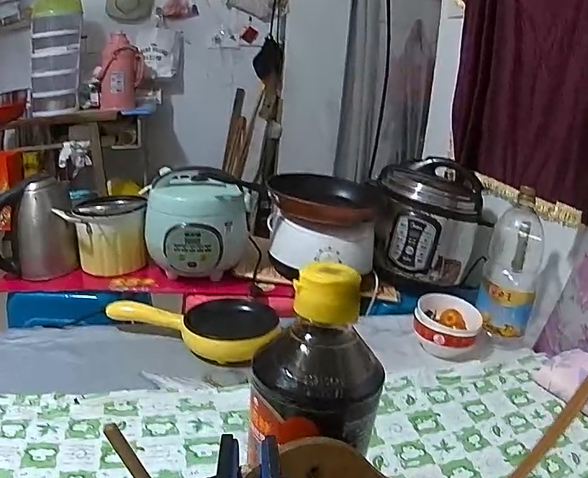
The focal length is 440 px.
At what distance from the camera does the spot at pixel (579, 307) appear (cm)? 68.2 centimeters.
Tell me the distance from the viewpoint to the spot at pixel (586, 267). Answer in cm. 66.7 centimeters.
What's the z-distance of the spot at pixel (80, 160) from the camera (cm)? 179.6 centimeters.
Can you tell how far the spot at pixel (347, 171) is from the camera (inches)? 91.1 inches.
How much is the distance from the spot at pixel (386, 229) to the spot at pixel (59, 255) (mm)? 712 millimeters.
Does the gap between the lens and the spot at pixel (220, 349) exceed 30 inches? No.
